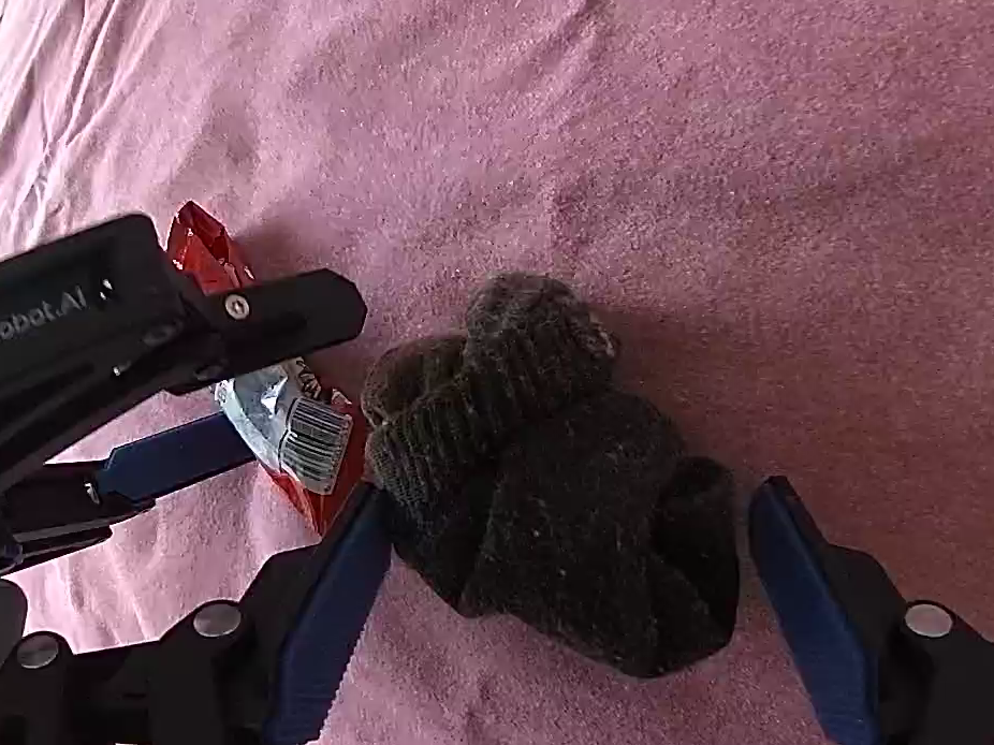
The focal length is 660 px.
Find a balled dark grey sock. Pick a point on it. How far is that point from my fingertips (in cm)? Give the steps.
Where the fingertips would meet: pixel (572, 504), depth ≈ 12.9 cm
Balled dark grey sock: pixel (556, 504), depth ≈ 9.5 cm
Ahead = object depth - fingertip depth = 9.5 - 12.9 = -3.4 cm
Right of the fingertips ≈ -0.3 cm
Down from the fingertips ≈ -1.0 cm
Total distance = √(ahead² + right² + down²) = √((-3.4)² + (-0.3)² + (-1.0)²) = 3.6 cm
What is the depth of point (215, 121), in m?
0.198
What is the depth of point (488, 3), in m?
0.154
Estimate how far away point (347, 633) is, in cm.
9.1
